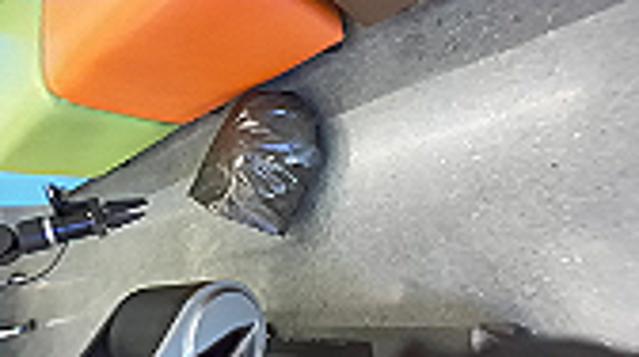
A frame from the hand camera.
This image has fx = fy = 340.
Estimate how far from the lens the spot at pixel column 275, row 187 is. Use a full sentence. The distance from the camera to the spot at pixel column 275, row 187 is 734 millimeters.
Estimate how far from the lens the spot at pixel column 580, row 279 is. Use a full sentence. The distance from the camera to the spot at pixel column 580, row 279 is 535 millimeters.
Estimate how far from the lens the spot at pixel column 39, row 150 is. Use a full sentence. The distance from the camera to the spot at pixel column 39, row 150 is 982 millimeters.
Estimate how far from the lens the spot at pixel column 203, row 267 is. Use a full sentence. The distance from the camera to the spot at pixel column 203, row 267 is 1076 millimeters.
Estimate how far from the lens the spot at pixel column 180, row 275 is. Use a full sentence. The distance from the camera to the spot at pixel column 180, row 275 is 1150 millimeters.
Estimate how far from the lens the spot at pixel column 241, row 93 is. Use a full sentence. The distance from the camera to the spot at pixel column 241, row 93 is 859 millimeters.
